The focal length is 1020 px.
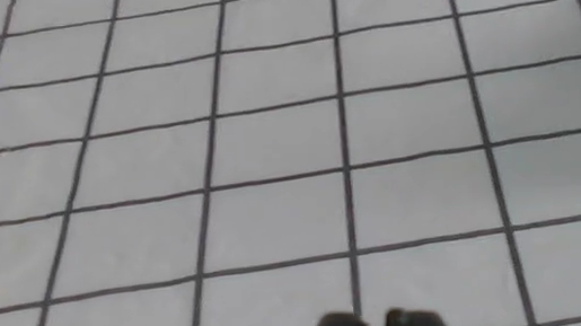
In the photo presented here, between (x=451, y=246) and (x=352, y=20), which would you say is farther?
(x=352, y=20)

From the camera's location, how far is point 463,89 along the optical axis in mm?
369

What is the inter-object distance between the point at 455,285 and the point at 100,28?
210mm

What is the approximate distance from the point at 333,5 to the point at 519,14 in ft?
0.26

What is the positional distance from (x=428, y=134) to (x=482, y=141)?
0.02m

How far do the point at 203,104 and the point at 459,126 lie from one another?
0.10 metres

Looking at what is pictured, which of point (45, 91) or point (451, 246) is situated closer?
point (451, 246)

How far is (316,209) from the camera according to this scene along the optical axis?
0.34 meters

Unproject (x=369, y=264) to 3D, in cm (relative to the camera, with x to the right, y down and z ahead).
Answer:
(2.4, 3.1, 31.4)

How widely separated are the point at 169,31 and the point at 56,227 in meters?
0.11

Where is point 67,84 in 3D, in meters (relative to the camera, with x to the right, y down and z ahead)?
(-0.088, -0.031, 0.411)

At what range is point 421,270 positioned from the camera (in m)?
0.31

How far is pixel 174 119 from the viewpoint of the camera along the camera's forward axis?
1.255ft

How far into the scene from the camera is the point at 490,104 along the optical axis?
36.1cm

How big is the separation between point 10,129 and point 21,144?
0.040 ft

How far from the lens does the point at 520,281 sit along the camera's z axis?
30.0 cm

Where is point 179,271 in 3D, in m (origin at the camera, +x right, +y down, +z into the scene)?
(-0.035, 0.034, 0.325)

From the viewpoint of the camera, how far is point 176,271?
0.33 metres

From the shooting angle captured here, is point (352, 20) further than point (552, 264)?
Yes

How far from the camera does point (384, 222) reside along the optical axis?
0.33 metres

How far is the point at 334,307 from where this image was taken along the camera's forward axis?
0.30 meters
